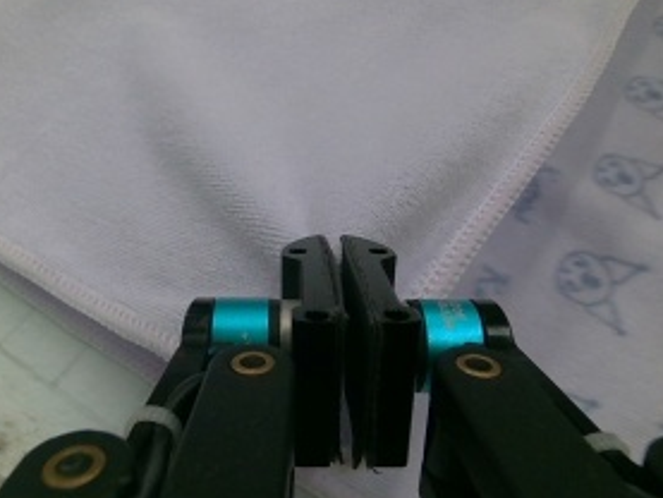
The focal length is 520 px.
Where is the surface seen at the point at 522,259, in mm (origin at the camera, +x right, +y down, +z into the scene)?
(63, 4, 180)

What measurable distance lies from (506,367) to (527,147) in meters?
0.124

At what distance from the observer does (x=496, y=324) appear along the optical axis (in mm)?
85

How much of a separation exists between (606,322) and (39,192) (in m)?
0.190

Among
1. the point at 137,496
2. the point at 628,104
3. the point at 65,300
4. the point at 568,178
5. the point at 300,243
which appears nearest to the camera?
the point at 137,496

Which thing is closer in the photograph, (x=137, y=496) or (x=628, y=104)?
(x=137, y=496)

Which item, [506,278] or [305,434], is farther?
[506,278]

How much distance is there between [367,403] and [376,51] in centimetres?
16.9

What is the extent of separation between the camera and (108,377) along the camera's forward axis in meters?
0.146

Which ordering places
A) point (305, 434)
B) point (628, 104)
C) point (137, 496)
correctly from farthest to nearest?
1. point (628, 104)
2. point (305, 434)
3. point (137, 496)

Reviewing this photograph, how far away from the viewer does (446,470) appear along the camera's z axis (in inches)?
2.86

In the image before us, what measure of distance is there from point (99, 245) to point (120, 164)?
34mm

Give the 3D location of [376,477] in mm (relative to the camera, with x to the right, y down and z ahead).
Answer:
(10, 53, 121)

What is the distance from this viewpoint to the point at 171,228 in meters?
0.166

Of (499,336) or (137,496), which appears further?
(499,336)

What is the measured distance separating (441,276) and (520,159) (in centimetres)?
6.7

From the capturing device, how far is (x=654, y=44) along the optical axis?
0.826 ft

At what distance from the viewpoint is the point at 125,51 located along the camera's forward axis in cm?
20.5

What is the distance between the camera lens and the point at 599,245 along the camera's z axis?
0.186 m

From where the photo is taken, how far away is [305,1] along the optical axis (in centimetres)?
22.8

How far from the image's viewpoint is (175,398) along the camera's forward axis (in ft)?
0.231

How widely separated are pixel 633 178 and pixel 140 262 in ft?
0.593

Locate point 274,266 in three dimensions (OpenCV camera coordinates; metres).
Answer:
(-0.018, 0.005, 0.156)
